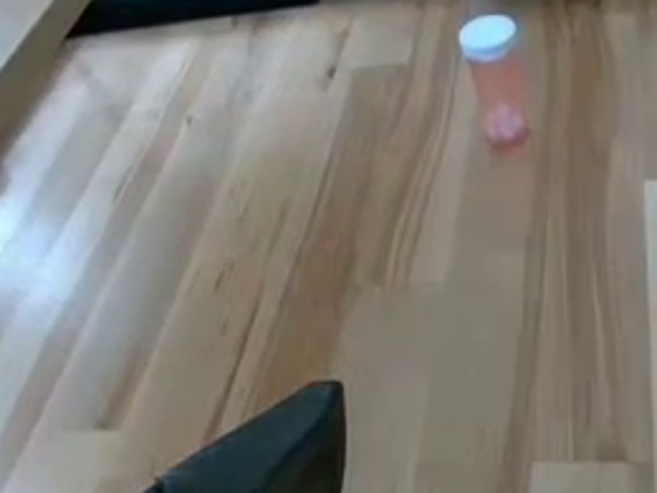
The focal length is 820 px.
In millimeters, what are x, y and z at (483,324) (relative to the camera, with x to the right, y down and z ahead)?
(65, 33, 335)

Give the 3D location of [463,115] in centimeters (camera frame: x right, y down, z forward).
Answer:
(7.3, -7.0, 43.3)

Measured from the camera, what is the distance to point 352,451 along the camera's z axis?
31.6cm

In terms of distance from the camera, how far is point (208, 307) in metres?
0.40

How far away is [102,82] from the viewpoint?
0.57 metres

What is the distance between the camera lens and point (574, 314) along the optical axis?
1.062 feet

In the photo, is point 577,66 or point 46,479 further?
point 577,66

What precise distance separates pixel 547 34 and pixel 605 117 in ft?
0.28

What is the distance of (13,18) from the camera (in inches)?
12.35

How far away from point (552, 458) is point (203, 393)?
0.15 metres

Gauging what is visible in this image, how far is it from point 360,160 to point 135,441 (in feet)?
0.58

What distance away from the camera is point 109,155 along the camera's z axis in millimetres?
510

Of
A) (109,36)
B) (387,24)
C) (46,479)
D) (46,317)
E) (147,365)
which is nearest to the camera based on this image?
(46,479)

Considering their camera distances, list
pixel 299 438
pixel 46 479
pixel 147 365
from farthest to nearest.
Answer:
pixel 147 365
pixel 46 479
pixel 299 438

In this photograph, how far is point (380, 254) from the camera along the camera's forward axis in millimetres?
383

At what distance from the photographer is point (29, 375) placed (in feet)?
1.32

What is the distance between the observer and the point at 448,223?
0.38 m

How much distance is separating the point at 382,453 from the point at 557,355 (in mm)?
78

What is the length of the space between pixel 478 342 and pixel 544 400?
4.0 cm

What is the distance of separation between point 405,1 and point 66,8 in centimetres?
26.0

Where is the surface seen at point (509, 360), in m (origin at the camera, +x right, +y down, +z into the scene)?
(0.072, 0.045, 0.319)

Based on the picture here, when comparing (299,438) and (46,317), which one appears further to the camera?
(46,317)
